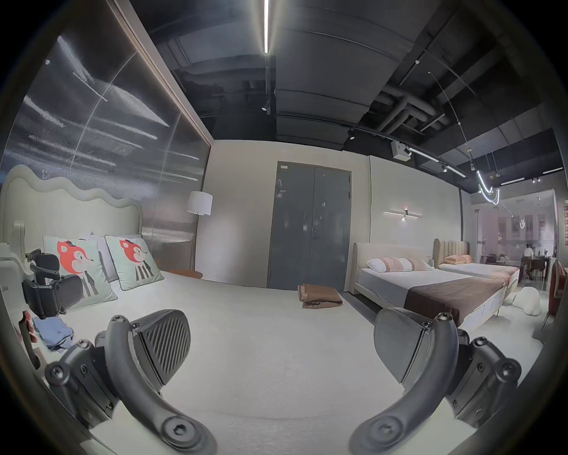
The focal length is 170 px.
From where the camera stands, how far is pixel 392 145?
121.61 inches

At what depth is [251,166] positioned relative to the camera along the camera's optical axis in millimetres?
2971

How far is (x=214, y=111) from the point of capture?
300.8 centimetres

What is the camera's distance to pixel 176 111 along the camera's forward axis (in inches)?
63.39

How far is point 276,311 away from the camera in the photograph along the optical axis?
2.924 feet

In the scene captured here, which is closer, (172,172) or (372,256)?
(172,172)

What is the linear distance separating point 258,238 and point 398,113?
3.598m

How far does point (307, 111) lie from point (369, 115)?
1.848 meters

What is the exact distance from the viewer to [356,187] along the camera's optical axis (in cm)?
303.3

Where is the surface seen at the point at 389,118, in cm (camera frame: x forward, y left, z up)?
(244.7, -210.4, 219.0)

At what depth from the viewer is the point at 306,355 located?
501 mm

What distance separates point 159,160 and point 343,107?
2.533 m

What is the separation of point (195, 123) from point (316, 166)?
7.543 feet

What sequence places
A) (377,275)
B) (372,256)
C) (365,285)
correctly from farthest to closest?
1. (372,256)
2. (365,285)
3. (377,275)

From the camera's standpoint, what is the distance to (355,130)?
3.112 meters

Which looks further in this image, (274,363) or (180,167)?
(180,167)

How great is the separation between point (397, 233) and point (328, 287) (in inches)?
106.47

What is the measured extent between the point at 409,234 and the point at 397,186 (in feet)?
3.559

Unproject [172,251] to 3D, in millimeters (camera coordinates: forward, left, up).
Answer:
(2092, 1616, -337)

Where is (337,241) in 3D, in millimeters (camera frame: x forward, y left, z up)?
(2978, -981, -235)

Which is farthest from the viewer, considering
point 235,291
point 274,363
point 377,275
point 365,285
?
point 365,285

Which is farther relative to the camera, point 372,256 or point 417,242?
point 417,242

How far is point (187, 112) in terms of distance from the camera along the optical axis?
1817 mm
